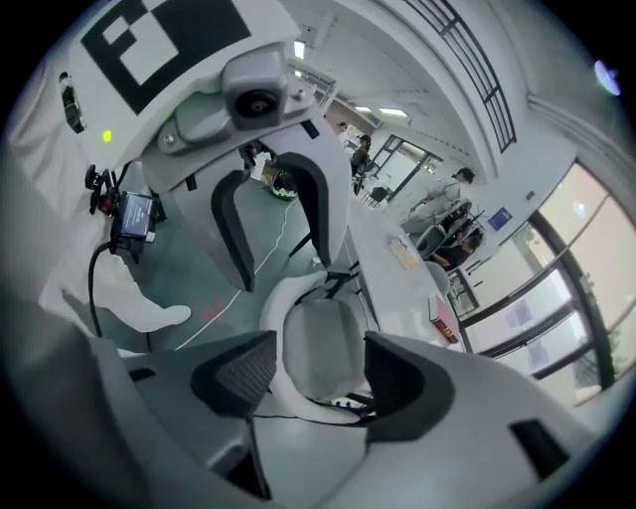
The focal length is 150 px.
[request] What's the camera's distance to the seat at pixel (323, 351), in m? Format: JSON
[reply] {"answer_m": 0.539}
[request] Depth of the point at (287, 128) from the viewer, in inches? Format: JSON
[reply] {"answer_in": 3.0}
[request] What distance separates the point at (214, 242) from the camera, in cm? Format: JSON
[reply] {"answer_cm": 9.7}
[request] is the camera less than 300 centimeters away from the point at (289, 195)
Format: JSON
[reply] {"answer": true}
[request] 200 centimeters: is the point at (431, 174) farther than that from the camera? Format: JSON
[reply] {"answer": true}
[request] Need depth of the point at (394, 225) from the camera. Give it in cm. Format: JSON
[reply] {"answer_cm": 105.4}
